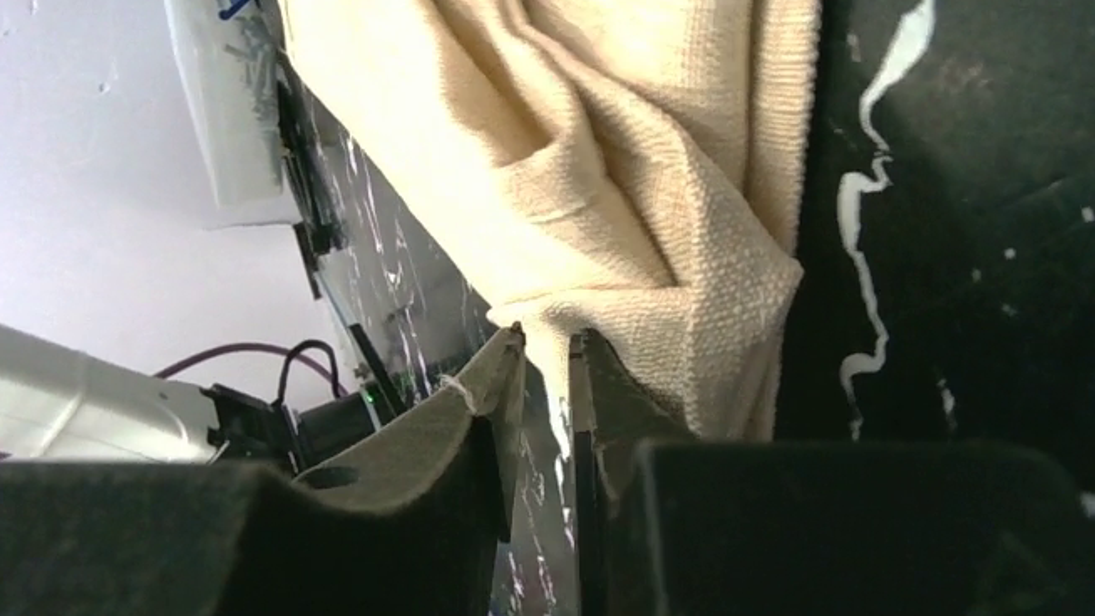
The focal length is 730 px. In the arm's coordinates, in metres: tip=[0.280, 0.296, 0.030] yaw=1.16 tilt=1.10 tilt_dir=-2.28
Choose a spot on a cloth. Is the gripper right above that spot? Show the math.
Cloth: at (546, 7)
Going straight down, the gripper lands at: (542, 342)
Gap right in the image ≈ -0.010 m
Gap up in the image ≈ 0.065 m
Image right, in the arm's axes = (cos(yaw), sin(yaw)) = (cos(1.16), sin(1.16)) = (0.399, 0.917)
Image up, in the arm's axes = (-sin(yaw), cos(yaw)) = (-0.917, 0.399)
Move = gap right × image right + gap up × image up = -0.010 × (0.399, 0.917) + 0.065 × (-0.917, 0.399) = (-0.064, 0.017) m
Target = tip + move = (0.280, 0.296) + (-0.064, 0.017) = (0.216, 0.313) m
Length of the move = √((-0.064)² + 0.017²) = 0.066 m
Lined up (within 0.02 m)? 0.066 ≥ 0.02, so no
